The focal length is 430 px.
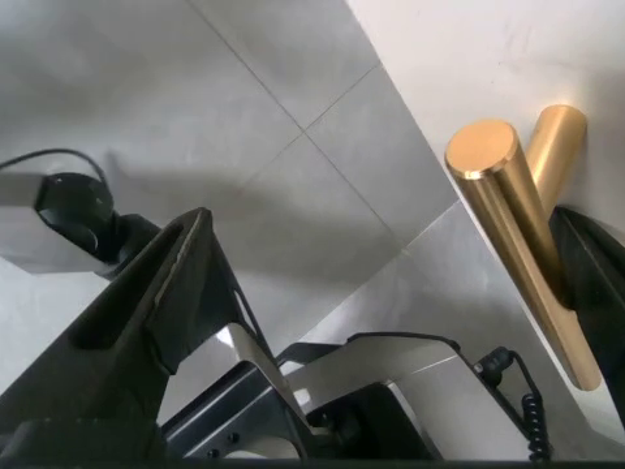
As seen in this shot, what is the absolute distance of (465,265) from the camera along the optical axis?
81.6cm

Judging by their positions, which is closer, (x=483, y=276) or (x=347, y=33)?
(x=347, y=33)

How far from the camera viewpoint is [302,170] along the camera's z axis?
67.2 centimetres

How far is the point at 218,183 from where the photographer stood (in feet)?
2.127

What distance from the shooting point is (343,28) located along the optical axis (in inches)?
21.79

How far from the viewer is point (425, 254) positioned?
2.879ft

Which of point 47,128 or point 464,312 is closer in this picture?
point 47,128

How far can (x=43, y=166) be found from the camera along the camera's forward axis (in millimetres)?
568

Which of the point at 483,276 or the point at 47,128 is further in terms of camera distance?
the point at 483,276

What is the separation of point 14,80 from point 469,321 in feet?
2.445

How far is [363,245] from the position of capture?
0.821m

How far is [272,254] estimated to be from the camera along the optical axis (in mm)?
770

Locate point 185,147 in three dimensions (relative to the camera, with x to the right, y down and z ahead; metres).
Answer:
(-0.173, -0.119, 0.602)

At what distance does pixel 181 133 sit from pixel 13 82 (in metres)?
0.183

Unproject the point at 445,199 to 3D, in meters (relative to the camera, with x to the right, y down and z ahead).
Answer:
(0.257, -0.067, 0.805)

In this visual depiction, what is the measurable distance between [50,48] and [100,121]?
92mm

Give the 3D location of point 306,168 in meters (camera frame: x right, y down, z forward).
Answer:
(-0.008, -0.103, 0.673)

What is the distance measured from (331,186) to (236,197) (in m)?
0.154

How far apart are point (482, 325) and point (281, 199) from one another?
41.6 cm

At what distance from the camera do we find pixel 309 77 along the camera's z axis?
58.1 centimetres

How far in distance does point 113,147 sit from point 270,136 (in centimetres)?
20.4
